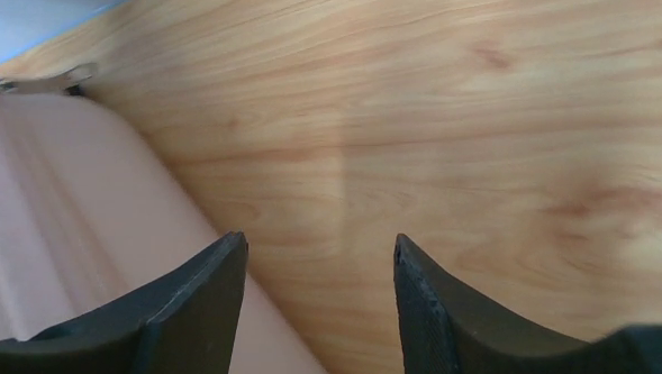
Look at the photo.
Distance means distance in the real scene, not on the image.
Find the distance between point (654, 60) and point (323, 85).
The actual distance between point (654, 60) and point (323, 85) is close to 134 millimetres.
Distance from point (511, 219) to point (339, 302)?
The straight-line distance between point (339, 302) and point (511, 219) is 93 millimetres.
What distance separates point (468, 312) from the camera?
The picture puts point (468, 312) at a depth of 83 millimetres.
closer to camera: point (339, 302) or point (654, 60)?
The nearer to the camera, of point (339, 302) and point (654, 60), is point (654, 60).
How far away does point (511, 219) sit from the point where this was shot?
The camera is separated from point (511, 219) by 183 millimetres.
camera to point (628, 26) distance pls
Point (628, 26) lies at roughly 156 millimetres from the camera.
From where this photo was taken, how far away is point (323, 85)?
Point (323, 85) is at a depth of 231 millimetres.
